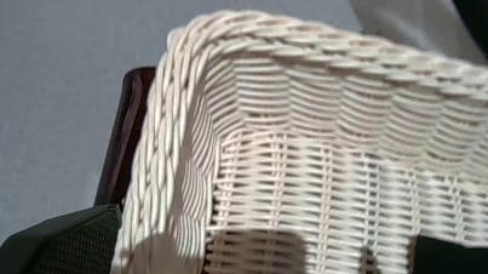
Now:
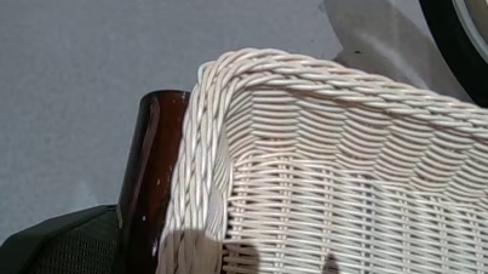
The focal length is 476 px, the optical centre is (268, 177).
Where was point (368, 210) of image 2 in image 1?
[372, 193]
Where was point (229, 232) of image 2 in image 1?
[214, 217]
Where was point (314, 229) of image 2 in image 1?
[310, 215]
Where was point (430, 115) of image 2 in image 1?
[437, 83]
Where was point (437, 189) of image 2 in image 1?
[452, 169]
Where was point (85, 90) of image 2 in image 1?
[97, 80]
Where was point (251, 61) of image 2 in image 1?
[227, 25]
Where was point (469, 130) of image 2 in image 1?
[484, 99]
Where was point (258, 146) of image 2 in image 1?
[248, 123]
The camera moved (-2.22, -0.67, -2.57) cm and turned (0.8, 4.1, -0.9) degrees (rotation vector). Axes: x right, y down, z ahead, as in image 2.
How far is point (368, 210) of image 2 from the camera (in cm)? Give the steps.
In image 1: (372, 193)
Lens distortion: small
Corrected for the turn = (372, 193) rotated by (-0.8, -4.1, 0.9) degrees = (337, 201)
Disparity in x = 337 − 368 = -31 px
Pixels from centre = 337 − 268 = 69 px
Depth = (focal length × move right − pixels from centre × move ahead) / disparity = (476 × (-2.22) − 69 × (-2.57)) / (-31) = (-1056.72 − (-177.33)) / (-31) = -879.39 / (-31) = 28.4 cm
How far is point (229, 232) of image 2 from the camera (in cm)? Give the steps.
In image 1: (214, 217)
Lens distortion: small
Corrected for the turn = (214, 217) rotated by (-0.8, -4.1, 0.9) degrees = (178, 223)
Disparity in x = 178 − 229 = -51 px
Pixels from centre = 178 − 268 = -90 px
Depth = (focal length × move right − pixels from centre × move ahead) / disparity = (476 × (-2.22) − (-90) × (-2.57)) / (-51) = (-1056.72 − 231.3) / (-51) = -1288.02 / (-51) = 25.3 cm
